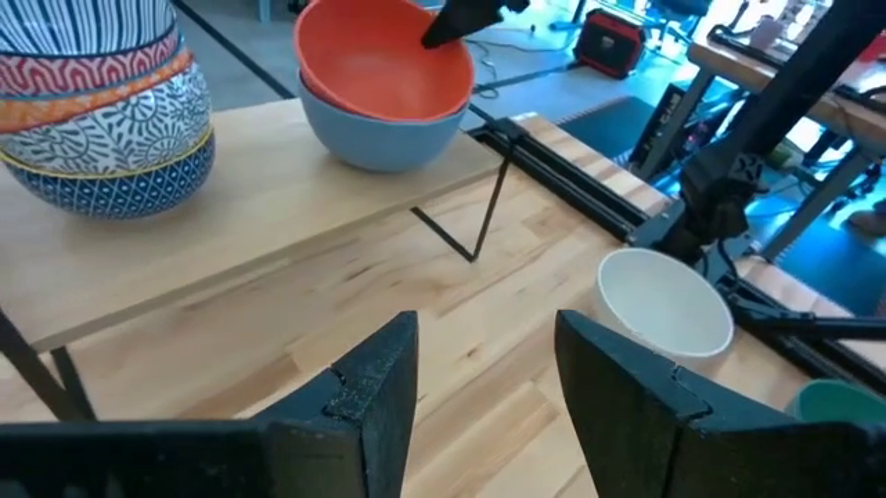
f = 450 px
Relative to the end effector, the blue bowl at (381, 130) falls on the left.
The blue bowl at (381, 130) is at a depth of 0.358 m.
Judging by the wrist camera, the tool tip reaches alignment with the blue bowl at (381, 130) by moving up.
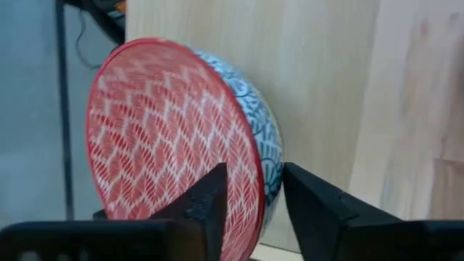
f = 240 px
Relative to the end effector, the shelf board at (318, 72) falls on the right.
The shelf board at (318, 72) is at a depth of 0.187 m.
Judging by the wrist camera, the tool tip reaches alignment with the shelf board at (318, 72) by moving up.
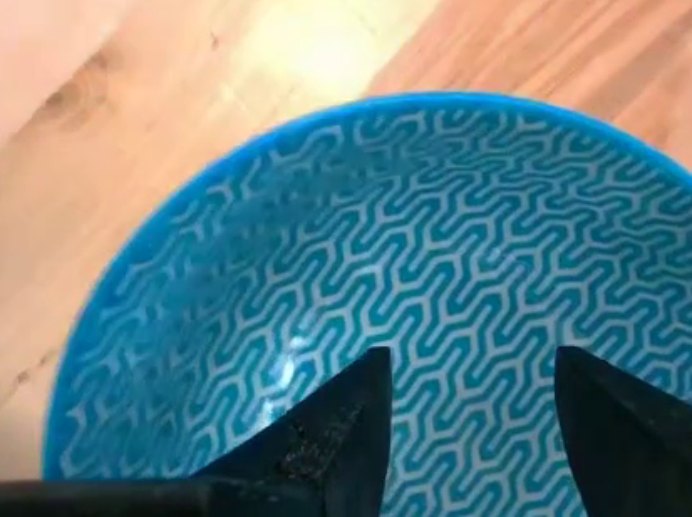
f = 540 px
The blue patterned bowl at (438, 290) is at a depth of 0.141 m.
